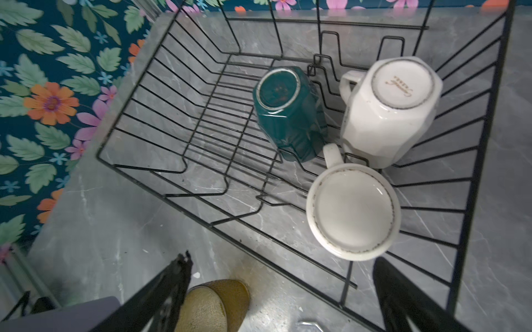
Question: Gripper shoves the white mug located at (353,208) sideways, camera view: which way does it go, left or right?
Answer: Right

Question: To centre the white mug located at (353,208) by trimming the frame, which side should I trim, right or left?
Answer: Left

